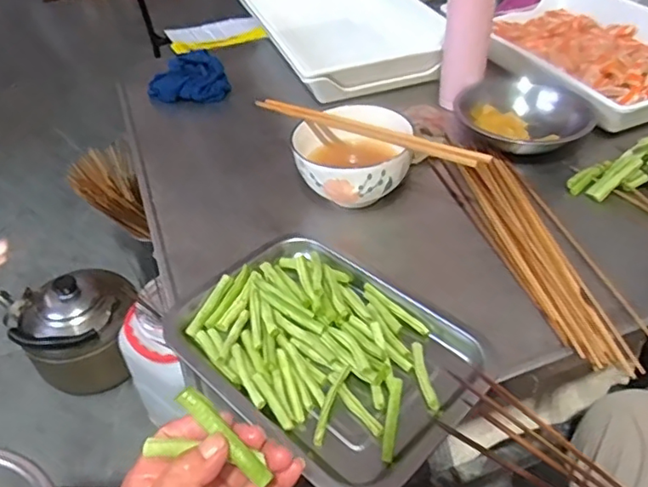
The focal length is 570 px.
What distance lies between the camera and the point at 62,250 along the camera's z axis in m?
1.466

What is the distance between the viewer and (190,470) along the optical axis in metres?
0.294

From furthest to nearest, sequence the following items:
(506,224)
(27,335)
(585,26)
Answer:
(27,335), (585,26), (506,224)

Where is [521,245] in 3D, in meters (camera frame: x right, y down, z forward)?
(0.196, 0.002, 0.566)

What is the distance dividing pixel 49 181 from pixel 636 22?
153.9cm

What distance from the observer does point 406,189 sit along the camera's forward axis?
666 mm

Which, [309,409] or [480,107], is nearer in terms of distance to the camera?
[309,409]

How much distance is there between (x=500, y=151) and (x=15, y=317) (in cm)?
92.1

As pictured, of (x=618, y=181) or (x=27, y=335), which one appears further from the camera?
(x=27, y=335)

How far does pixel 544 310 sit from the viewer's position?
0.510 meters

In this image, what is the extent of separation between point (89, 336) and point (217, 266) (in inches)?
22.36

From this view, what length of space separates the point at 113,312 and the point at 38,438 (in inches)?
10.91

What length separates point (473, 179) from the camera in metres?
0.663

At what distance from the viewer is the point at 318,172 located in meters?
0.581

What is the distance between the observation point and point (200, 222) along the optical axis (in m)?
0.630

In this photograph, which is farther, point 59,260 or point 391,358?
point 59,260

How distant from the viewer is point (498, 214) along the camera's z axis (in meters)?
0.609

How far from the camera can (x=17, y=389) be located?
3.775 feet

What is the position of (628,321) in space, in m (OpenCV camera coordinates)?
(0.264, 0.068, 0.496)

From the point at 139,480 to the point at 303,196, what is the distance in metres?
0.406

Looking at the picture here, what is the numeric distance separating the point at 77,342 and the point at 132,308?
0.767 feet

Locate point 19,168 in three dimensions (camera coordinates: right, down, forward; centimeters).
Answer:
(-94.0, -23.3, 176.7)

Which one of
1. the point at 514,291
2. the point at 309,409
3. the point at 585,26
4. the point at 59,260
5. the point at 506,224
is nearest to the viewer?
the point at 309,409
